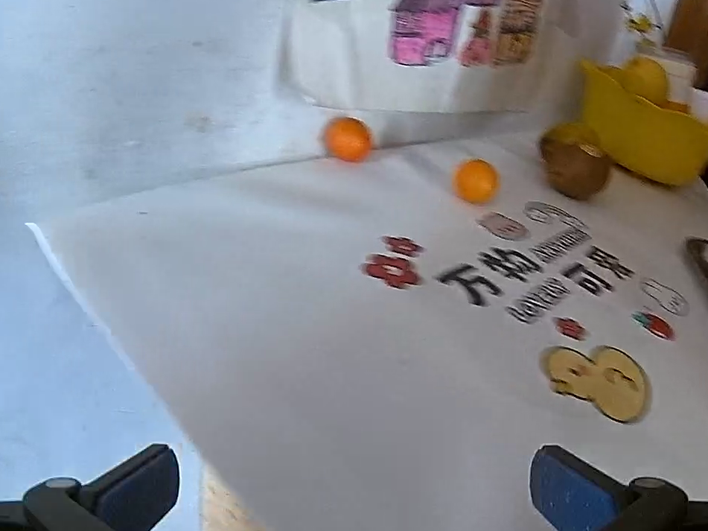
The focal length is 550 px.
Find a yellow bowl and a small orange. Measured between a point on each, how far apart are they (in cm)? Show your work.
Yellow bowl: at (669, 147), depth ≈ 52.7 cm
Small orange: at (347, 137), depth ≈ 38.2 cm
Gap across the image ≈ 36.4 cm
Depth gap = 52.7 − 38.2 = 14.5 cm
Total distance = √(gap across the image² + depth gap²) = √(36.4² + 14.5²) = 39.2 cm
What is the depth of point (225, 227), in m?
0.292
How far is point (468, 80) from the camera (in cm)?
45.3
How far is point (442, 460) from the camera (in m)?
0.202
